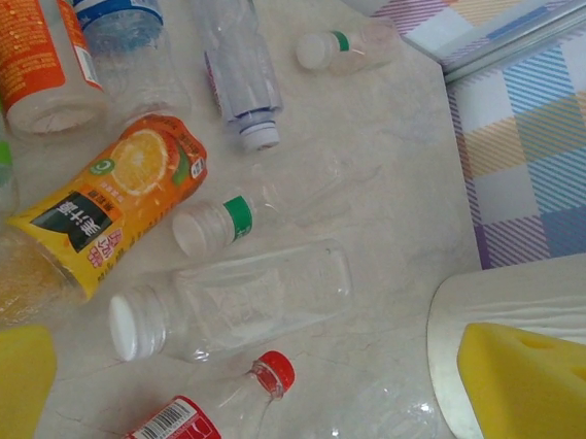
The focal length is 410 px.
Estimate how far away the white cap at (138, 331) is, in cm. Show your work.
Real size ≈ 3.8 cm
Edges: (129, 291), (145, 357)
Size in pixels = √((145 - 129)² + (357 - 291)²) = 68 px
Depth = focal length · real size / size in pixels = 410 · 3.8 / 68 = 22.9 cm
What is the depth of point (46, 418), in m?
0.230
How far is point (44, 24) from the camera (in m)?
0.231
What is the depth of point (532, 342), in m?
0.079
